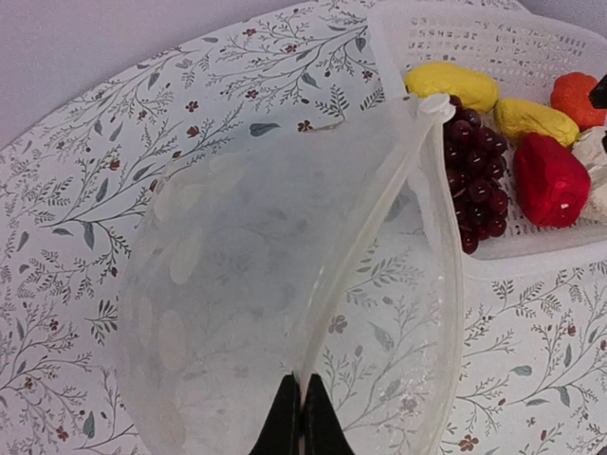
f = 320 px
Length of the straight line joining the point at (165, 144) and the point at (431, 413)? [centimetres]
38.6 cm
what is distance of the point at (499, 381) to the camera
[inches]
9.1 in
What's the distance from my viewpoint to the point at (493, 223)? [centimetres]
23.6 cm
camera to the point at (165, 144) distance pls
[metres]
0.340 m
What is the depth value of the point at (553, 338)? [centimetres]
23.6 cm
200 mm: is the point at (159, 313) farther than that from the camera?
Yes
